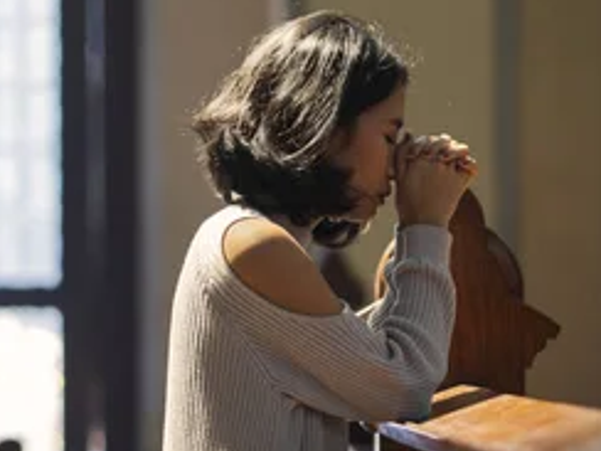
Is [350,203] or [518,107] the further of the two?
[518,107]

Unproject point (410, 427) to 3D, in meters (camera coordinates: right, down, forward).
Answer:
(0.13, 0.25, 2.52)

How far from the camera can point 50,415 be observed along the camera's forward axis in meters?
8.34

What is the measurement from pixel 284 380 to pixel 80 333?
5844 millimetres

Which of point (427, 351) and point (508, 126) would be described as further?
point (508, 126)

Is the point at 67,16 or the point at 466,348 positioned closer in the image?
the point at 466,348

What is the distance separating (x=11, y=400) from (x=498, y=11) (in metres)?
2.56

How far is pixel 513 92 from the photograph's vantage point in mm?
7587

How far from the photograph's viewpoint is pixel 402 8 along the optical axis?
729 centimetres

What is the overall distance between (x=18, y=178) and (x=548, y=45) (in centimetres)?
219

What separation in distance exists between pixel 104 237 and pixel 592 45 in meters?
2.01

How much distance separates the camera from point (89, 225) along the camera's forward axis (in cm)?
827

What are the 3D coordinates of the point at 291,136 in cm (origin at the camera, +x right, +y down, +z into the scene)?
(-1, -11, 261)

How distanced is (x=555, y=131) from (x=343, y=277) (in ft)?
5.63

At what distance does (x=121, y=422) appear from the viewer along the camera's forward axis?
7.91 m

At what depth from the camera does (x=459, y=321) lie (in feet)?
10.1

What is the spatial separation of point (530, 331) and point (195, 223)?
4925mm

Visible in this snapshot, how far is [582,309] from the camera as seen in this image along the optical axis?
25.8ft

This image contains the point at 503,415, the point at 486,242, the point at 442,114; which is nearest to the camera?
the point at 503,415

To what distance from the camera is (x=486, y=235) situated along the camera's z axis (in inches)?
121

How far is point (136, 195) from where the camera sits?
8.06 meters

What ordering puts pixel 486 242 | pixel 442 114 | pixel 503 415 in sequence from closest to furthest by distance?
1. pixel 503 415
2. pixel 486 242
3. pixel 442 114

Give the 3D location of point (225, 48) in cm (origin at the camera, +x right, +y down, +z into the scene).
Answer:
(-29, -68, 797)
